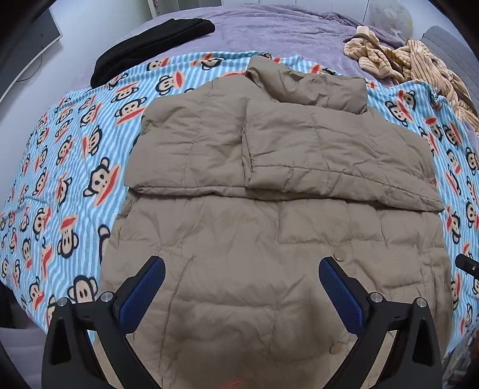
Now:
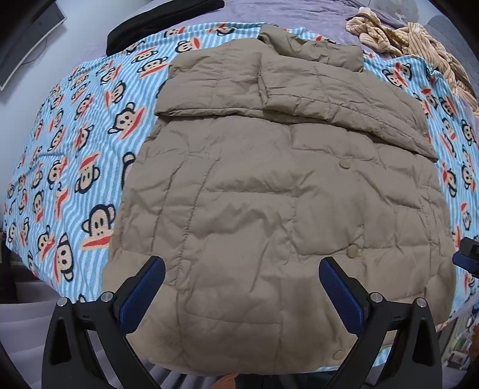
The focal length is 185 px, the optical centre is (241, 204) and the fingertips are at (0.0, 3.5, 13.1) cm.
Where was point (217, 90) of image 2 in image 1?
[191, 160]
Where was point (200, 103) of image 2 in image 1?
[171, 180]
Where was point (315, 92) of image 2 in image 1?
[312, 157]
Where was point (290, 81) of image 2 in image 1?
[281, 140]
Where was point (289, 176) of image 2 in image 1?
[270, 291]
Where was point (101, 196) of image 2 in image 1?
[82, 267]
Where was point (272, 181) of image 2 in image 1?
[251, 297]
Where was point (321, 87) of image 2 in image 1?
[319, 146]
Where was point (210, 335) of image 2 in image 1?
out of view
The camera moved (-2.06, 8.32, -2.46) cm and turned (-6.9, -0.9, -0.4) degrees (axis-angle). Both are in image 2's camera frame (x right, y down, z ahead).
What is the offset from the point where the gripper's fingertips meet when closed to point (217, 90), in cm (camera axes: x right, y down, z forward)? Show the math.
Same point in image 1: (191, 160)
Lens distortion: too large to triangulate
Estimated depth ~ 21.9 cm
Right of the camera ~ -3.3 cm
Down from the camera ~ -15.7 cm
From the fingertips = (right, down, depth) - fingertips = (-3.3, -15.7, 21.9) - (0.0, 3.5, 13.1) = (-3.3, -19.2, 8.8) cm
Between the fingers? no
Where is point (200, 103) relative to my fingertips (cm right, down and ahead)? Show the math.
Same point in image 1: (171, 180)
Lens distortion: too large to triangulate
Estimated depth ~ 21.5 cm
Right of the camera ~ -5.4 cm
Down from the camera ~ -13.5 cm
From the fingertips = (right, down, depth) - fingertips = (-5.4, -13.5, 21.5) - (0.0, 3.5, 13.1) = (-5.4, -17.0, 8.4) cm
Between the fingers? no
